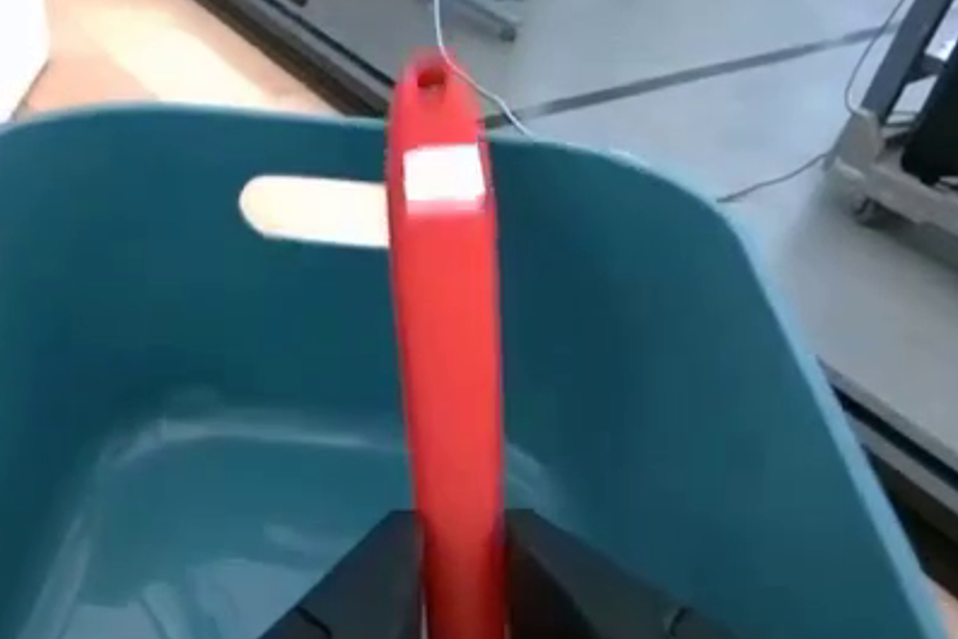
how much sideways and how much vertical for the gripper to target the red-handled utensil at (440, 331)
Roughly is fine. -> The horizontal and vertical correction to target the red-handled utensil at (440, 331) is 0 centimeters to the left and 3 centimeters up.
